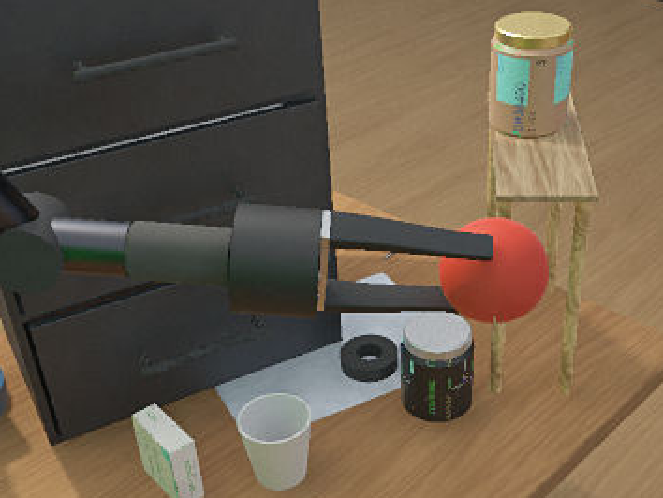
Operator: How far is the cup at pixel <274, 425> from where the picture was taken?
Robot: Roughly 101.9 cm.
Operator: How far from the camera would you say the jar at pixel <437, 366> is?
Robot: Roughly 101.5 cm.
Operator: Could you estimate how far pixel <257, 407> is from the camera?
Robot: Roughly 100.3 cm.
